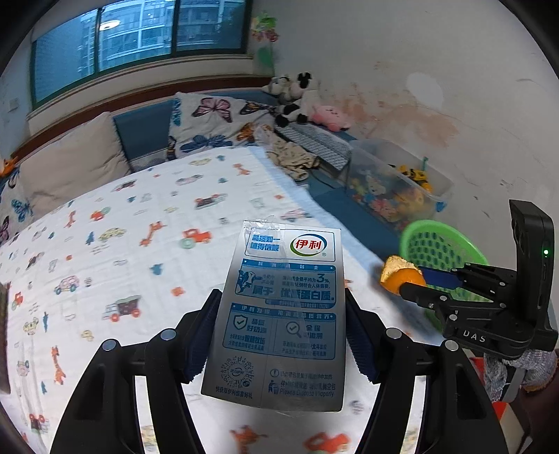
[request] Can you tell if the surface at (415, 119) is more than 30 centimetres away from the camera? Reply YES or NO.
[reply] YES
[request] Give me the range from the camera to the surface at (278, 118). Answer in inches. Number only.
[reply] 44.8
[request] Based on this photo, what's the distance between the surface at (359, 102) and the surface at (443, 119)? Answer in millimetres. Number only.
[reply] 480
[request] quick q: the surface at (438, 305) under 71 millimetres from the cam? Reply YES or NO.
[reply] NO
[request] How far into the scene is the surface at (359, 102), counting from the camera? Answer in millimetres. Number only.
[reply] 938
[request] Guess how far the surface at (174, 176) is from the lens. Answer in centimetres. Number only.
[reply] 38.4
